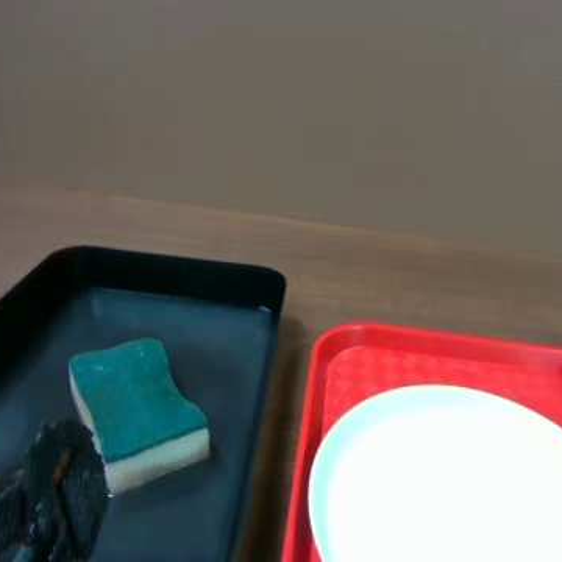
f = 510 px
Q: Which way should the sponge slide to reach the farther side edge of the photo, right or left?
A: right
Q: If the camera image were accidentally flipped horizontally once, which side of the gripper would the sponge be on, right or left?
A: right
